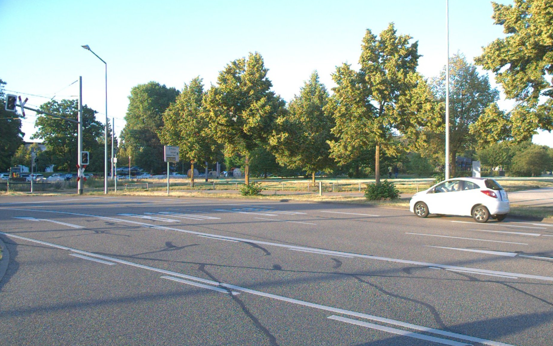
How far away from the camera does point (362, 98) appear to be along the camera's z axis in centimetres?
2574

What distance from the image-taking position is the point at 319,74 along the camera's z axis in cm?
4024

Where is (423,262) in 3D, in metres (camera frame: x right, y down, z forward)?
(2.63, 1.52, 8.62)

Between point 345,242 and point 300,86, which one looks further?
point 300,86

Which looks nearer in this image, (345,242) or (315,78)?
(345,242)

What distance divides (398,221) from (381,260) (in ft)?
26.4

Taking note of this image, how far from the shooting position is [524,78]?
20.8 metres

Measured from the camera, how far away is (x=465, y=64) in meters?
32.3

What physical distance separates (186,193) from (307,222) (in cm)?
2296

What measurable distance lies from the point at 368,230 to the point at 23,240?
8661mm

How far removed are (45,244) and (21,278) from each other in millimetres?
3559

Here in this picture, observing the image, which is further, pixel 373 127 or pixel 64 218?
pixel 373 127

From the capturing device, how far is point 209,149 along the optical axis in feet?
155

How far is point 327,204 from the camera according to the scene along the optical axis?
25.1 m

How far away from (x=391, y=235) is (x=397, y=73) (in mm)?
15849

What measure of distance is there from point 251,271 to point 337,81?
19.2 meters

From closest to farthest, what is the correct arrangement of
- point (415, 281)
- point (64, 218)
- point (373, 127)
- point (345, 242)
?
point (415, 281) < point (345, 242) < point (64, 218) < point (373, 127)

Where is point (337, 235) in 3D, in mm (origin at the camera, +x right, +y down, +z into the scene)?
(1542, 1509, 12248)

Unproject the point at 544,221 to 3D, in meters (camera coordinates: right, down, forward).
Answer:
(9.54, 1.65, 17.10)

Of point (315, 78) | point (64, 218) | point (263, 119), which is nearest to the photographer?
point (64, 218)

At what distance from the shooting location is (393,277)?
7335mm

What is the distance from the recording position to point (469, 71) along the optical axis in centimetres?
3152

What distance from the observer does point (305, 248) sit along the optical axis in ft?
33.2
